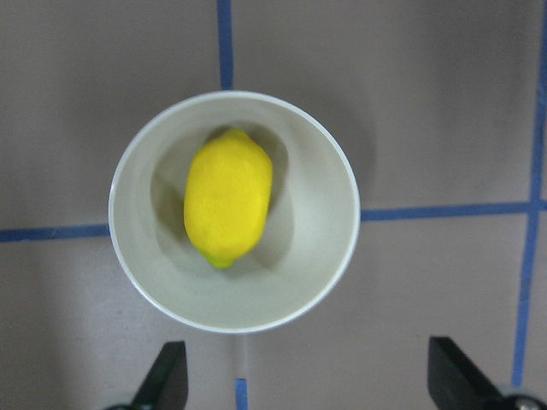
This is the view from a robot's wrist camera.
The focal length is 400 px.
### I want to know how far the spot at (84, 182) is from the spot at (340, 392). (in inches) Roughly is fine. Answer in a sentence.
In the real scene, the spot at (84, 182) and the spot at (340, 392) are separated by 11 inches, point to point.

### I want to know how far the spot at (176, 214) is from the spot at (30, 364). (in inches) Roughly is fine. Answer in a sentence.
In the real scene, the spot at (176, 214) and the spot at (30, 364) are separated by 7 inches, point to point.

### I want to know how far the spot at (258, 120) is from the spot at (179, 234). (in inches) Roughly is fine. Answer in a sentence.
In the real scene, the spot at (258, 120) and the spot at (179, 234) are separated by 4 inches, point to point.

